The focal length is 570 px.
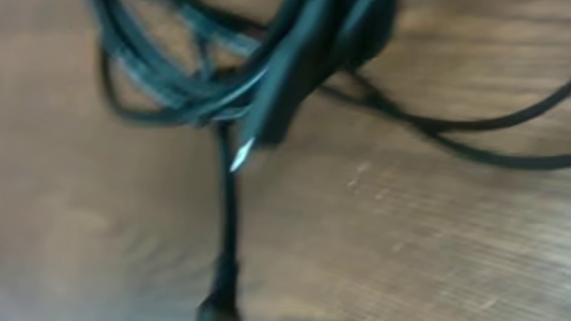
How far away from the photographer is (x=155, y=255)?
0.427 m

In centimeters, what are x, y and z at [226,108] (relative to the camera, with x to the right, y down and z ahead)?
(-1.4, -1.3, 14.3)

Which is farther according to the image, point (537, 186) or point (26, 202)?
point (26, 202)

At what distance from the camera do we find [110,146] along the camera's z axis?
50.4 centimetres

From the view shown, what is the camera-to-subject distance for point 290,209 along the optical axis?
0.330 m

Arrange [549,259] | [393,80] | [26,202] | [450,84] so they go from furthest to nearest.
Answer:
[26,202] > [393,80] > [450,84] > [549,259]

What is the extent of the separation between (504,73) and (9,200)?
0.582 metres

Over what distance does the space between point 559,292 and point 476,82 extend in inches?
3.98

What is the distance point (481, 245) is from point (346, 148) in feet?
0.315

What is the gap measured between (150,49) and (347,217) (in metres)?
0.169

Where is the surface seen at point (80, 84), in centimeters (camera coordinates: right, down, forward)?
(-19.4, -7.2, 56.7)

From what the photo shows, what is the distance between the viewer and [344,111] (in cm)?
31.3

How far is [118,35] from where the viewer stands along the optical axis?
0.518ft

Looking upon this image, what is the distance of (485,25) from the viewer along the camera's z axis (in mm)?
259

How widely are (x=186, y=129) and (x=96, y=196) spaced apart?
0.131 m

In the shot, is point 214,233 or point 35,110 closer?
point 214,233

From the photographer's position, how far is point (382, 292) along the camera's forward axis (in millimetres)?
274

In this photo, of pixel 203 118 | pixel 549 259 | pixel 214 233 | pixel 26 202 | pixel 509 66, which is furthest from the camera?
pixel 26 202

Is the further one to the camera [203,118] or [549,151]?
[549,151]

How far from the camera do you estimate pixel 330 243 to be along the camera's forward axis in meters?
0.304

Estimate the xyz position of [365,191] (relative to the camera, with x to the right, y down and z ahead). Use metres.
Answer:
(0.042, 0.017, 0.293)

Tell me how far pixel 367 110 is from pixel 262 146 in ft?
0.607

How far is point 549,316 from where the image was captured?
21.4cm
